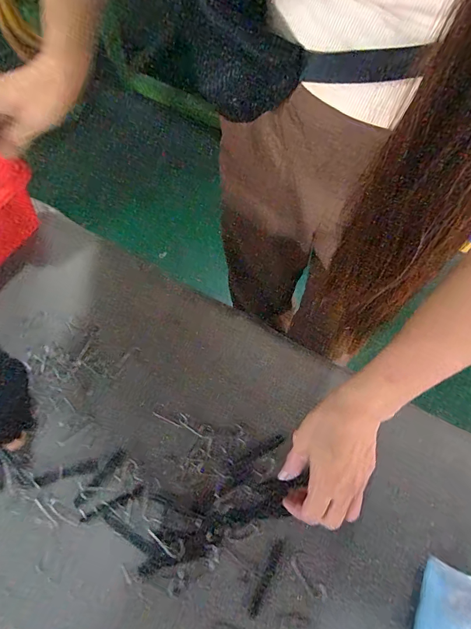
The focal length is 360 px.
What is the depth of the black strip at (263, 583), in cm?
35.3
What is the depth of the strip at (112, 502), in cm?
37.1
